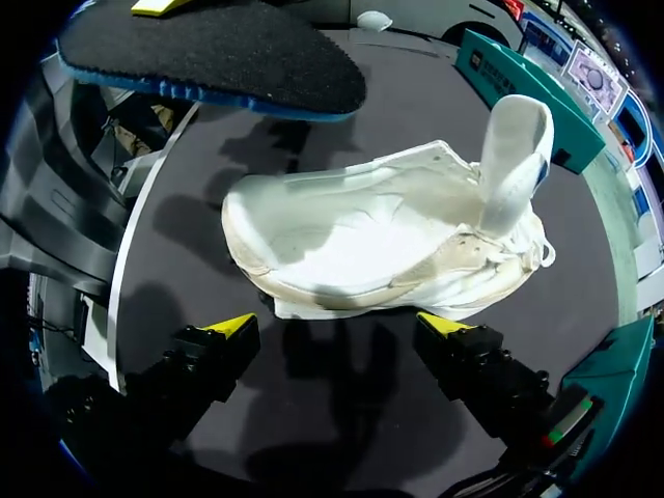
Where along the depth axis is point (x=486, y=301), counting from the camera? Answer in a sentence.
It's 5.9 inches away.
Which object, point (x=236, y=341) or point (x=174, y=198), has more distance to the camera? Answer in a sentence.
Point (x=174, y=198) is farther.
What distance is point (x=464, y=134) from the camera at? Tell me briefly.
About 11.0 inches.
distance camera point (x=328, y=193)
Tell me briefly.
5.4 inches.
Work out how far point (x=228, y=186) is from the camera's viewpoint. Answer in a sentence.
Point (x=228, y=186) sits about 9.4 inches away.
